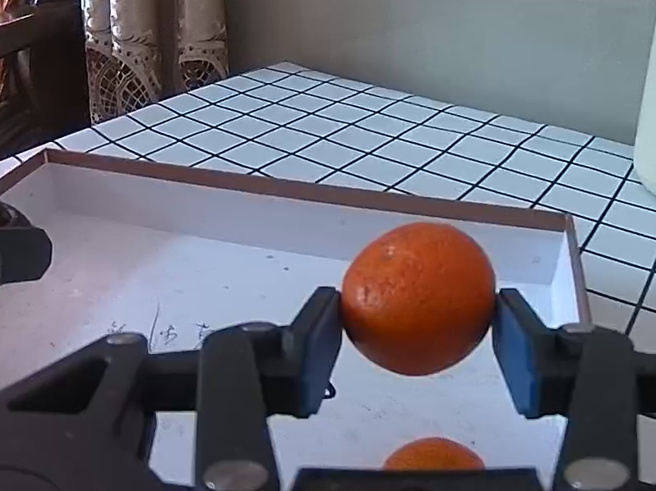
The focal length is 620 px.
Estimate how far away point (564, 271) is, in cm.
29.8
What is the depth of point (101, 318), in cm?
27.7
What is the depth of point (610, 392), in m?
0.075
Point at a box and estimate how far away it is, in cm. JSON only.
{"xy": [166, 252], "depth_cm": 33.9}
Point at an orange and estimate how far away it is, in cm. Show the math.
Position in the image: (422, 289)
Opposite edges: (418, 222), (418, 374)
Size in the image = 374 - 222 = 152 px
Actual size: about 3.6 cm
Distance = focal length * actual size / size in the image = 620 * 3.6 / 152 = 14.7 cm
